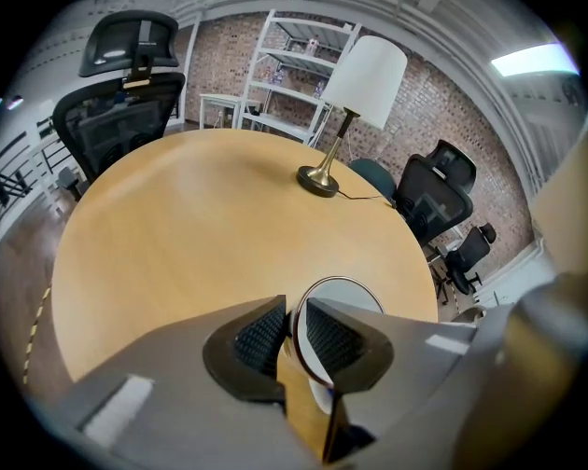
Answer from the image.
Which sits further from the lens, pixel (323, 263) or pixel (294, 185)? pixel (294, 185)
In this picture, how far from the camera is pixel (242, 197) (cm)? 26.4
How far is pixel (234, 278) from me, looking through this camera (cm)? 17.0
